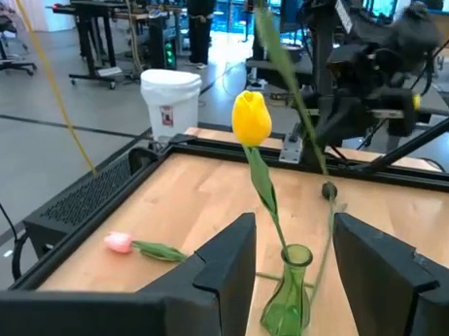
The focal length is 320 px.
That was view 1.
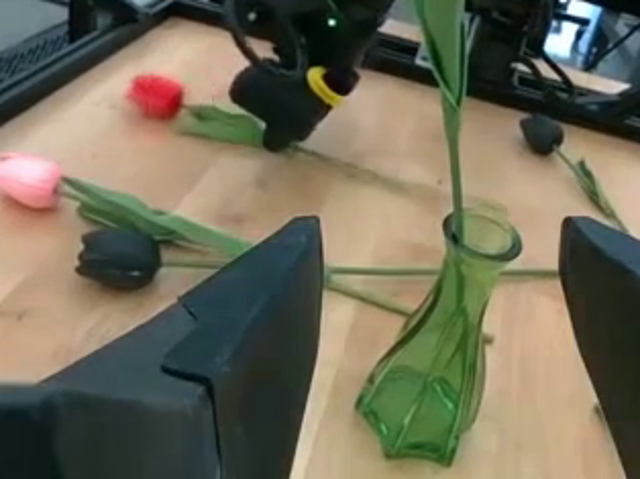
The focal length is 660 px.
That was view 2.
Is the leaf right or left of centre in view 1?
left
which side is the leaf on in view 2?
left
